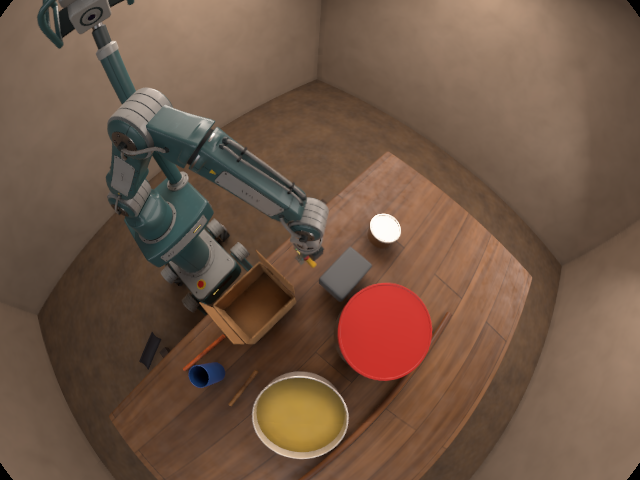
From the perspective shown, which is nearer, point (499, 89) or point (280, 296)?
point (280, 296)

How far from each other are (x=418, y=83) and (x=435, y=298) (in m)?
2.05

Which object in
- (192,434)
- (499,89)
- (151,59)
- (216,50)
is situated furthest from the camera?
(216,50)

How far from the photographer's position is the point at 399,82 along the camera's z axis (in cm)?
187.8

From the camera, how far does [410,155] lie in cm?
201.3

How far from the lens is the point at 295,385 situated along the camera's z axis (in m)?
0.53

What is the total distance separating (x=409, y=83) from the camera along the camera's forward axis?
181.2cm

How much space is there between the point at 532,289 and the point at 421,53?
7.741 feet

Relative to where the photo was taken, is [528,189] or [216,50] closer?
[216,50]

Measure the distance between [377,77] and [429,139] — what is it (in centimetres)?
85.6

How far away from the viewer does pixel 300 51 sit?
6.588 ft

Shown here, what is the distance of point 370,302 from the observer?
1.795 feet

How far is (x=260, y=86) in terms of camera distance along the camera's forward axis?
2.04m

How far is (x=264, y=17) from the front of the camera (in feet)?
4.57

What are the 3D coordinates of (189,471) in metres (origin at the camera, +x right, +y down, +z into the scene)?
(-0.417, 0.739, 0.399)

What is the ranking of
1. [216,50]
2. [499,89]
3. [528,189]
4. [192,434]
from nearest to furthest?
[192,434] < [499,89] < [216,50] < [528,189]

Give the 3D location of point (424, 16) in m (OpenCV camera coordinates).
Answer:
(0.865, -1.850, 1.172)

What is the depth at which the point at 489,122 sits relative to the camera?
1506 millimetres

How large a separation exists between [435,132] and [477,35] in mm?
1114

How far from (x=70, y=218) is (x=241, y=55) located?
6.869 ft

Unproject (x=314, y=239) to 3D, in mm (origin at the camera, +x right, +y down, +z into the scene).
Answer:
(-10, -1, 448)

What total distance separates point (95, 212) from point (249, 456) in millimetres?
2209
